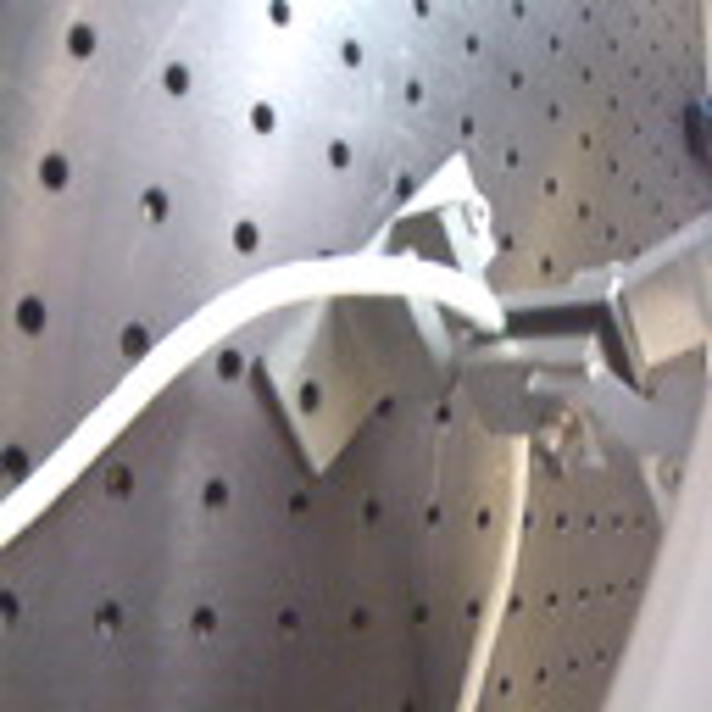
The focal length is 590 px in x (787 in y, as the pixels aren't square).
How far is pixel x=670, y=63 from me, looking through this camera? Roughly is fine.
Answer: ~29cm
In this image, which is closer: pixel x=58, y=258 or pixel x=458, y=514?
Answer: pixel x=58, y=258
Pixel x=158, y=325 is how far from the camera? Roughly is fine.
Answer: ~13cm
